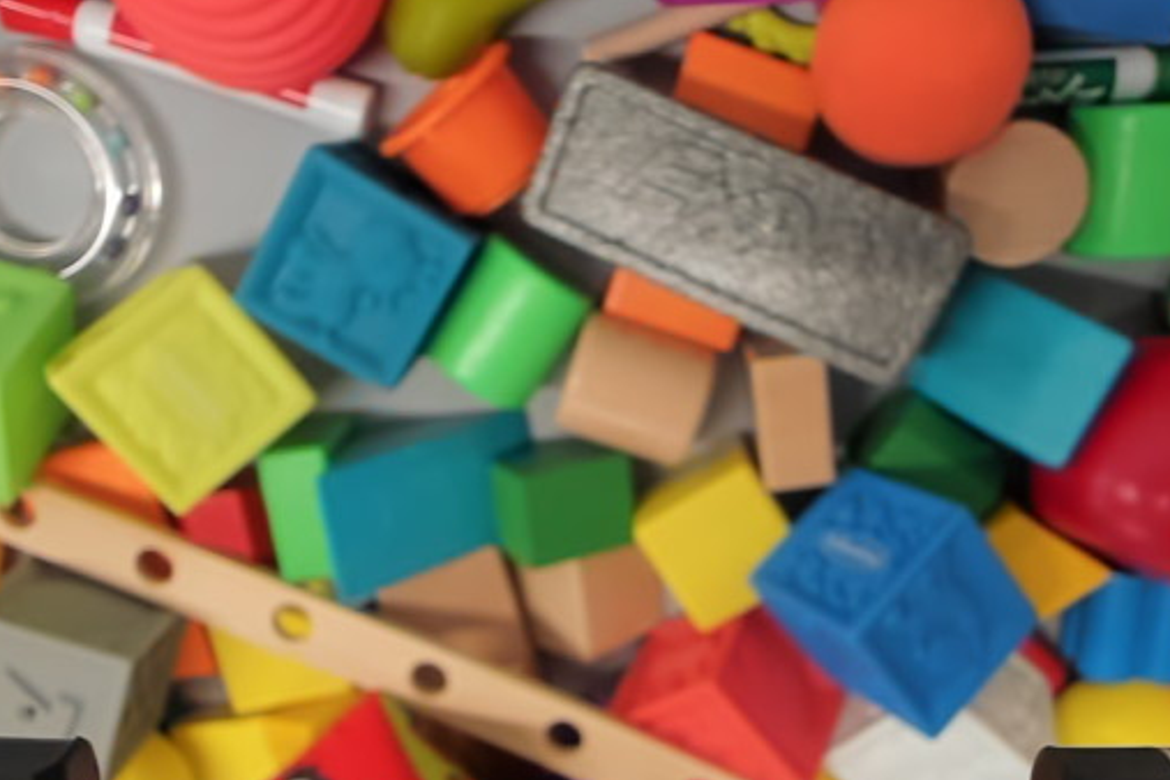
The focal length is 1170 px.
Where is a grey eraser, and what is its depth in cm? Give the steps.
Position in the image: (774, 222)
Endpoints: (550, 136), (938, 315)
Span in pixels = sqrt((938 - 550)^2 + (315 - 136)^2) = 427 px
Real span ≈ 12.9 cm
Depth = focal length * real span / span in pixels = 1170 * 12.9 / 427 = 35.3 cm
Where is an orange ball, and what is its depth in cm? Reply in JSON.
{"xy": [919, 54], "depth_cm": 31.8}
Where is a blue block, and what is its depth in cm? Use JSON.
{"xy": [891, 596], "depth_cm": 34.6}
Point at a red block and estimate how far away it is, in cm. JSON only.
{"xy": [751, 698], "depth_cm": 39.0}
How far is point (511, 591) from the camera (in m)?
0.428
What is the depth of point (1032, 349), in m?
0.374
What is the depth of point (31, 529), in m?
0.404
